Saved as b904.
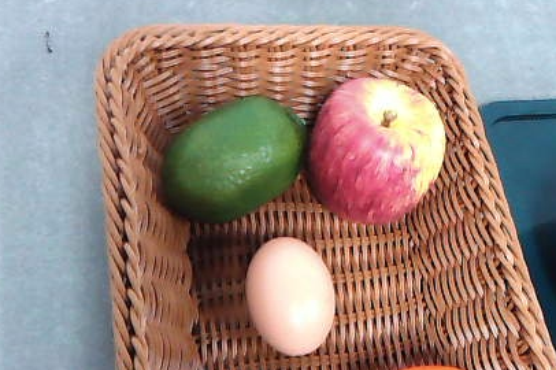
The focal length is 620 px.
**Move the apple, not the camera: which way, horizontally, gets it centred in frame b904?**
left

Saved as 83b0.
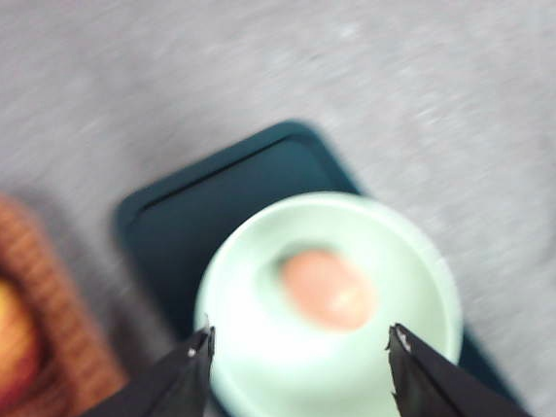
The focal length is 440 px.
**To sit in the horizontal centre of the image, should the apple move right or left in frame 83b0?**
right

